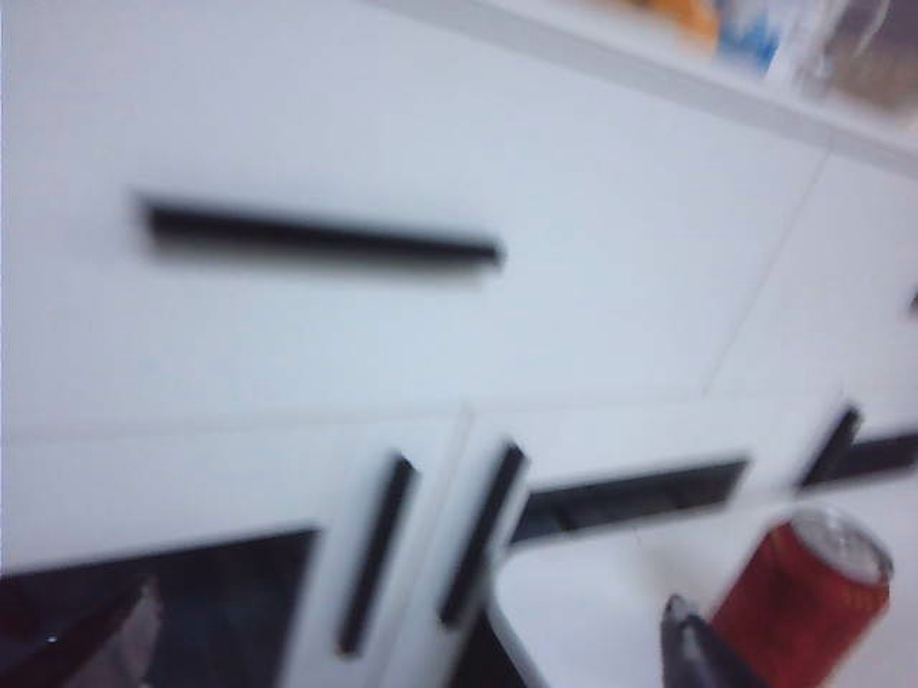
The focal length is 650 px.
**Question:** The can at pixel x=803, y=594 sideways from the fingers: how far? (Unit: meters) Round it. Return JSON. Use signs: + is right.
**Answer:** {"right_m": 0.17}

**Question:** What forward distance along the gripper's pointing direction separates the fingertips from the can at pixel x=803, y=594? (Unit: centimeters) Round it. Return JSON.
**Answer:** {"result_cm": 16}

